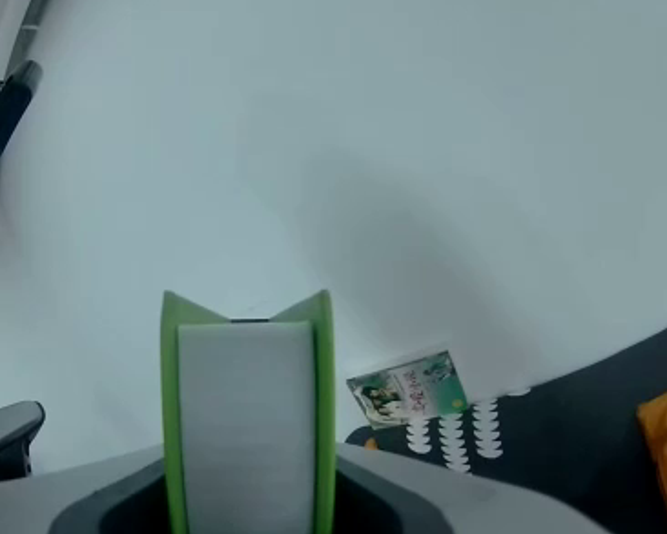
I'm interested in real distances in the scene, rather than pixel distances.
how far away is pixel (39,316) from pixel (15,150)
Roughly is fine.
Straight line: 1.06 m.

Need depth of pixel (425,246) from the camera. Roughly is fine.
Roughly 0.48 m from the viewpoint.

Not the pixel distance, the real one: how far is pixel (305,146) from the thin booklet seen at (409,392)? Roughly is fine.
Somewhere around 0.51 m.

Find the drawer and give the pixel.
The camera can't see the drawer from here.

